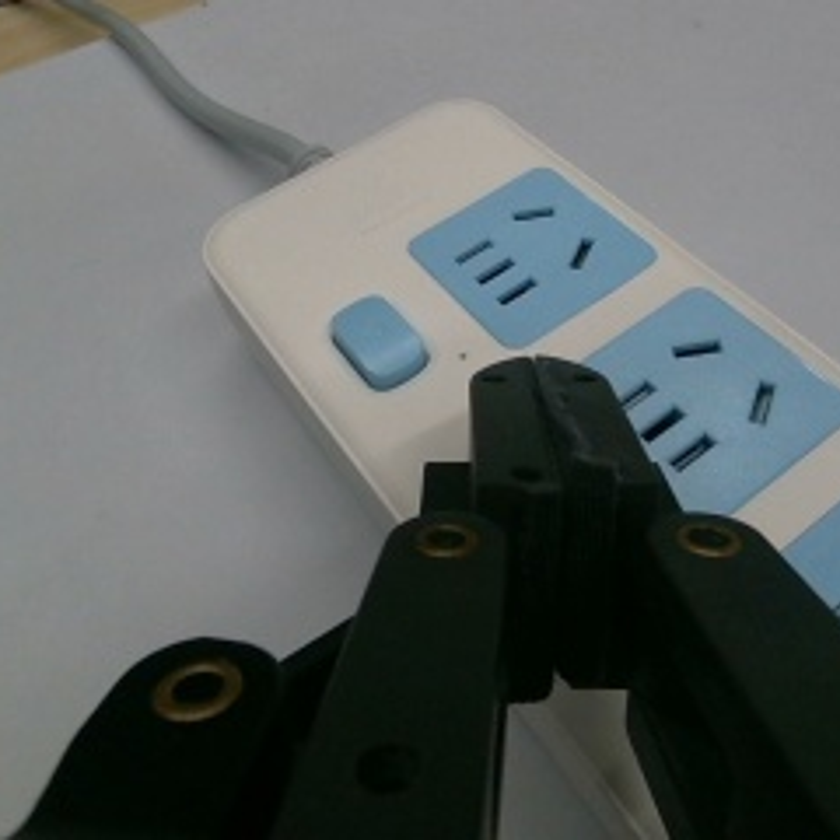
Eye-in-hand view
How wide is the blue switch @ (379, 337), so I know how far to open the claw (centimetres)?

1.2 centimetres.

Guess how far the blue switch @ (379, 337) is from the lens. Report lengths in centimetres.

12.7 centimetres.

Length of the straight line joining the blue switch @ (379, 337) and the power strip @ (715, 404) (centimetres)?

5.5 centimetres.

